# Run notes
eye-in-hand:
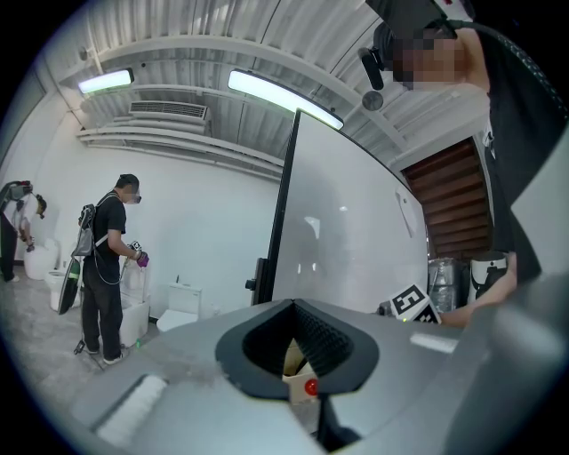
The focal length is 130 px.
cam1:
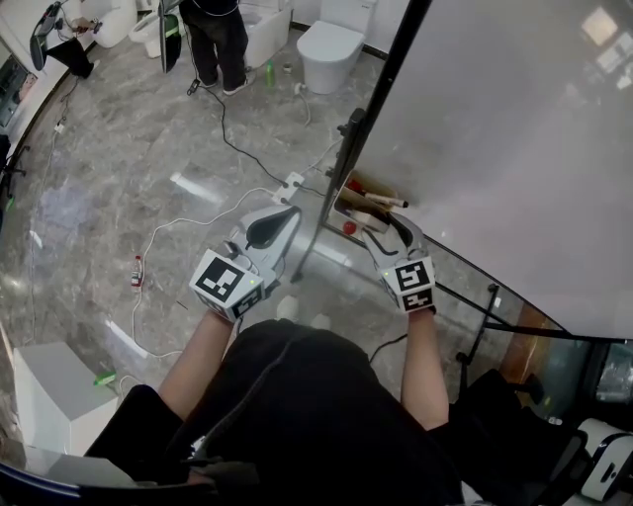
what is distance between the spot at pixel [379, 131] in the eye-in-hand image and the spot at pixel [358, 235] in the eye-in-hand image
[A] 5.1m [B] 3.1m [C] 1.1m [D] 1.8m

[D] 1.8m

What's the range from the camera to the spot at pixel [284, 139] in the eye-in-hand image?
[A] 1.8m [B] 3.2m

[A] 1.8m

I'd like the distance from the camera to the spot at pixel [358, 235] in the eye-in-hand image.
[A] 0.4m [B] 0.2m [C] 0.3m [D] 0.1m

[A] 0.4m

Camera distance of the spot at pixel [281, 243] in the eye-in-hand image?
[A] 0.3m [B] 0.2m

[A] 0.3m

